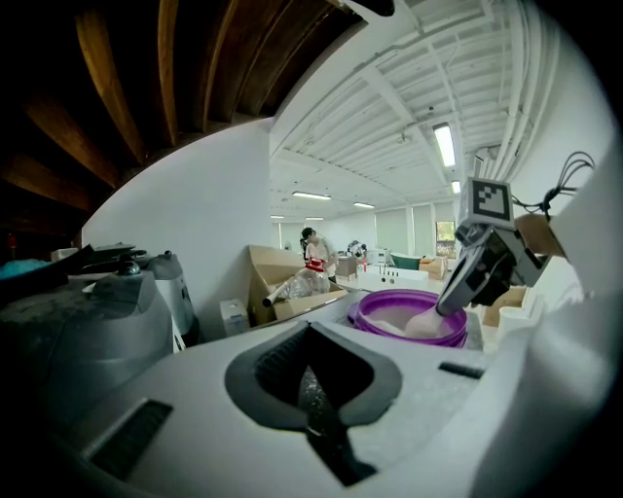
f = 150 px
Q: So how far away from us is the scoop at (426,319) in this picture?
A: Around 15.9 cm.
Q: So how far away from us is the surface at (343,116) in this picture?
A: Around 137.3 cm.
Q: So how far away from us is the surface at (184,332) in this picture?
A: Around 54.2 cm.
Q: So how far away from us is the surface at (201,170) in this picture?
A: Around 95.4 cm.
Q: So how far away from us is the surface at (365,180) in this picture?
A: Around 326.3 cm.
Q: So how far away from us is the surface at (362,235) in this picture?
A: Around 538.9 cm.
